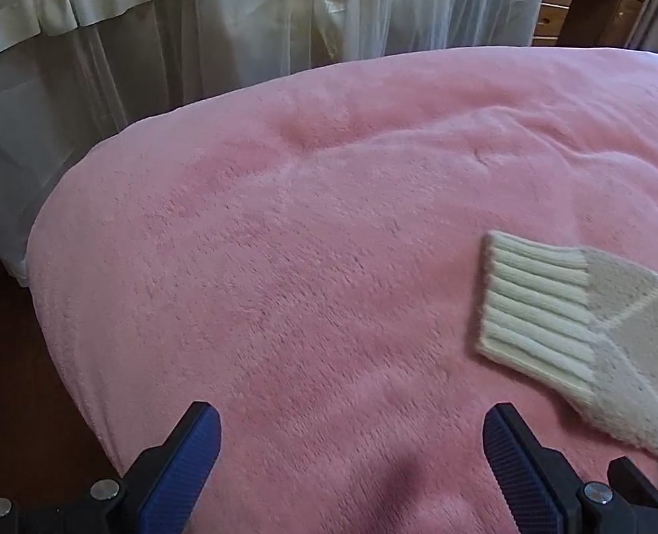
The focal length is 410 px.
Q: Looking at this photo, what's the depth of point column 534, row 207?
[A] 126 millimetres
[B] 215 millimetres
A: B
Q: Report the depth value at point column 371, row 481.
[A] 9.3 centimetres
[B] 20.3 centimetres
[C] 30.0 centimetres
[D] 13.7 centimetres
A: D
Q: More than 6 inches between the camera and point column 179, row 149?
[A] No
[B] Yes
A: B
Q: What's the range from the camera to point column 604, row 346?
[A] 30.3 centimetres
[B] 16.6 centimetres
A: B
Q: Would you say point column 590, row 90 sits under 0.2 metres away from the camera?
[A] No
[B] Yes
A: A
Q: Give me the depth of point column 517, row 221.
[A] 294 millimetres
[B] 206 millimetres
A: B
